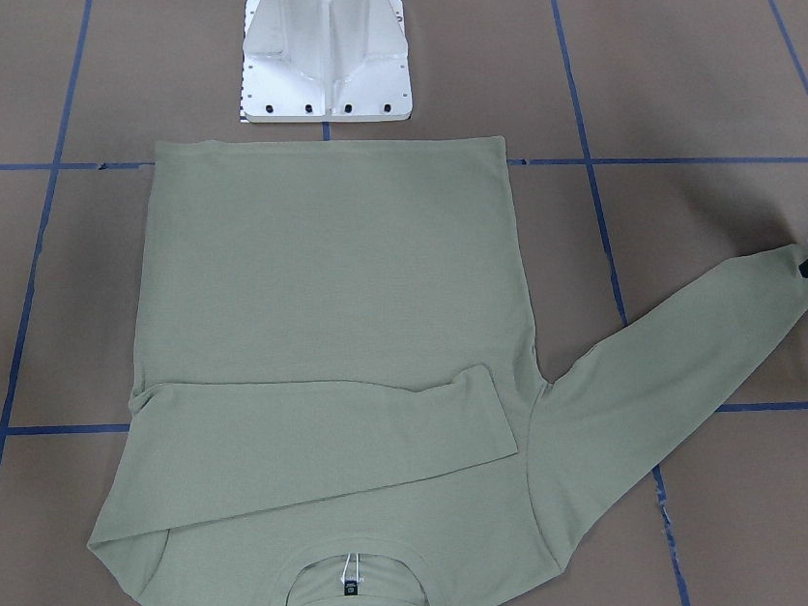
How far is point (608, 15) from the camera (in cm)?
116.0
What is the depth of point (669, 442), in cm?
83.9
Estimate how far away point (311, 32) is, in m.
0.955
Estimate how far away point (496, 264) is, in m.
0.935
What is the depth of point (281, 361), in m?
0.865
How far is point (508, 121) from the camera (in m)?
1.058
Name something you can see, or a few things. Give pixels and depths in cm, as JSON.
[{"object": "green long-sleeve shirt", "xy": [348, 419], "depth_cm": 83.3}, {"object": "white pedestal base", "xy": [314, 49], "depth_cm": 97.7}]
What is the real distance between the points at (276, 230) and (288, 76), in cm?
27.5
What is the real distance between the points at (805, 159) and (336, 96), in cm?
74.4
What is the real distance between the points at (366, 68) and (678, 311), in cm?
60.0
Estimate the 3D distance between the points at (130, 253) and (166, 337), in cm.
14.3
